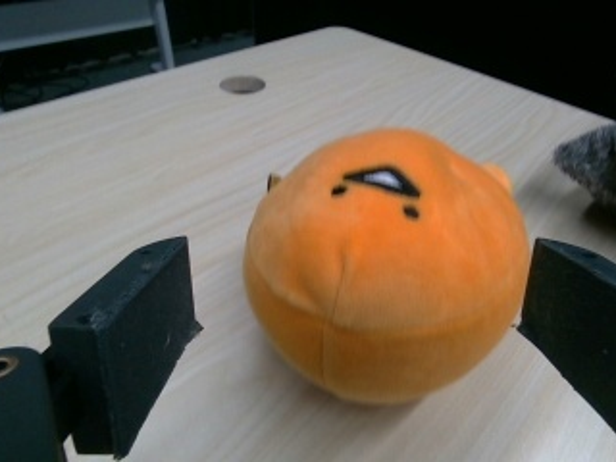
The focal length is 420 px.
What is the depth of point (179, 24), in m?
2.032
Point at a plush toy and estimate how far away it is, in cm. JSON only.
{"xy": [385, 251], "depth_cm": 13.7}
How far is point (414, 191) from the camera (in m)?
0.151
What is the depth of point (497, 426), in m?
0.195
